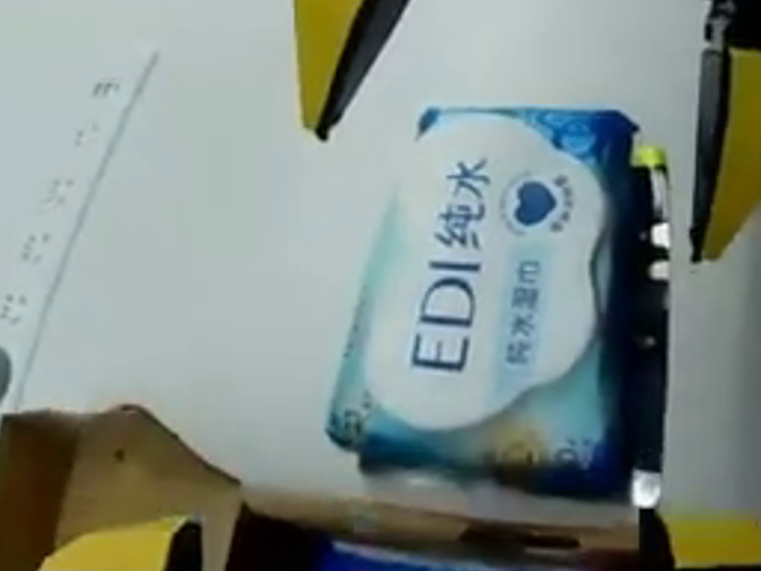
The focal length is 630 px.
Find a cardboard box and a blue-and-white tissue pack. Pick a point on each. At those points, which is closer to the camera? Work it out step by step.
Cardboard box: at (69, 477), depth ≈ 25.2 cm
Blue-and-white tissue pack: at (480, 367), depth ≈ 18.8 cm
Depths: 18.8 < 25.2
Closer to the camera: blue-and-white tissue pack
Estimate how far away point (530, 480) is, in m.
0.192
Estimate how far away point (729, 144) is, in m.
0.107
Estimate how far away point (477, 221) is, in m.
0.207
